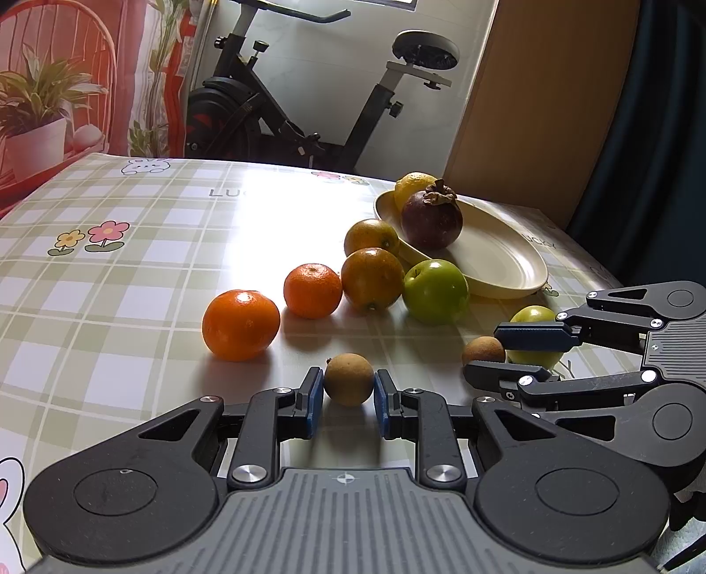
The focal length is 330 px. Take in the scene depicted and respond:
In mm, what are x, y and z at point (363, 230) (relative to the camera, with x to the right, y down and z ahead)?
(13, -51, 241)

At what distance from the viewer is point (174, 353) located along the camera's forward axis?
162 millimetres

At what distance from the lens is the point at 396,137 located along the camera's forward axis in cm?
120.3

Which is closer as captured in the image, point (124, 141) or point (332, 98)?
point (124, 141)

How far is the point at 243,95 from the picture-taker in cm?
93.3

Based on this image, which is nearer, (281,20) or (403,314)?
(403,314)

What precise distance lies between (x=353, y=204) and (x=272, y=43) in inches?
47.24

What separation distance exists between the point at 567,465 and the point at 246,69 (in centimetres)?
123.3

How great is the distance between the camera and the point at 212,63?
3.568 ft

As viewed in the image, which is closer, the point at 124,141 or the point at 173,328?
the point at 173,328

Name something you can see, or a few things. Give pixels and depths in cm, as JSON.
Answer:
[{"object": "checked tablecloth", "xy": [133, 309], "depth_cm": 17.6}]

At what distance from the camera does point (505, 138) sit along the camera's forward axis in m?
0.57

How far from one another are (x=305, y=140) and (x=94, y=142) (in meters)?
0.54

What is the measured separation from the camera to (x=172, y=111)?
33.41 inches

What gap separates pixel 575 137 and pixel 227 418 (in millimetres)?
759

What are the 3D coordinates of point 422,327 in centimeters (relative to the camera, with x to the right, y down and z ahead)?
(5.3, 2.0, 22.6)

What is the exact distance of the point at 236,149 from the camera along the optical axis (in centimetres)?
105.2

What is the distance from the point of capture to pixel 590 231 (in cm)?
55.8
